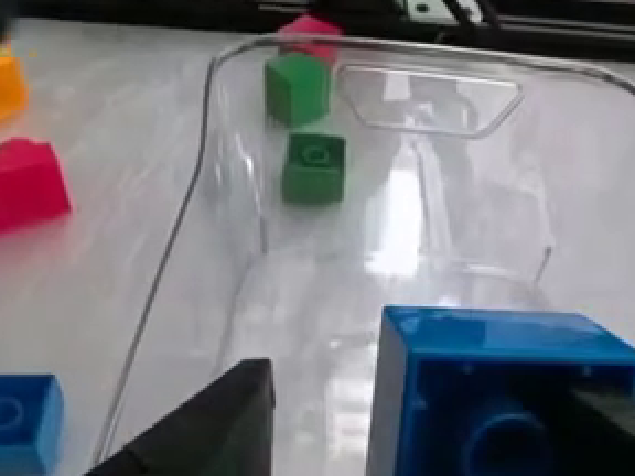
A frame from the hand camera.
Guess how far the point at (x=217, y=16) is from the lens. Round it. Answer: 51 cm.
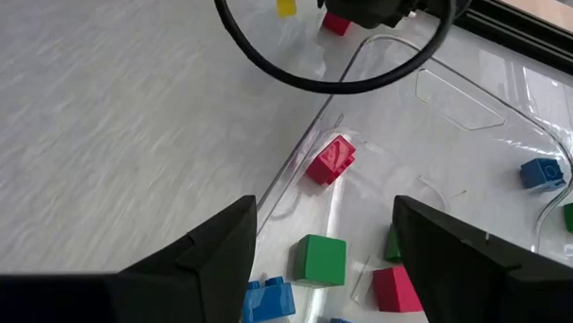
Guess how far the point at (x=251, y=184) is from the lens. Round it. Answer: 26 cm.
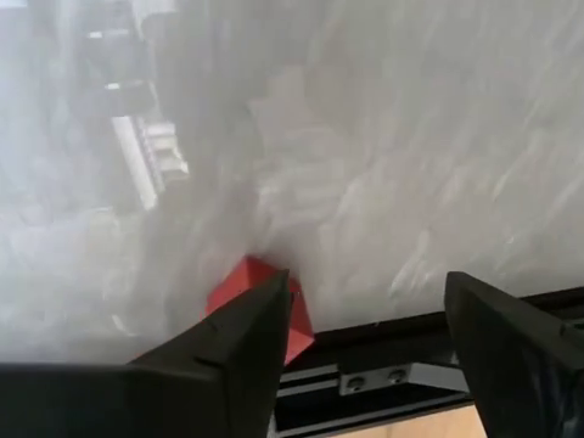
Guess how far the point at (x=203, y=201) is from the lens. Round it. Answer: 14 cm.
